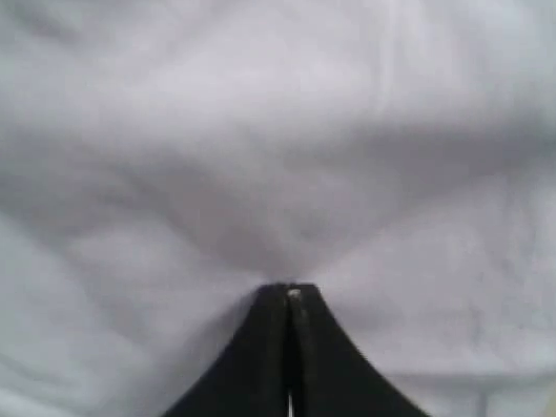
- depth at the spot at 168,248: 11.5cm.
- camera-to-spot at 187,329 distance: 12.5cm.
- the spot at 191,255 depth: 11.7cm.
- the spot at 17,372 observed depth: 11.8cm.
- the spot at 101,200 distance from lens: 10.7cm.
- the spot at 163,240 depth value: 11.4cm.
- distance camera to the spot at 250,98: 10.4cm.
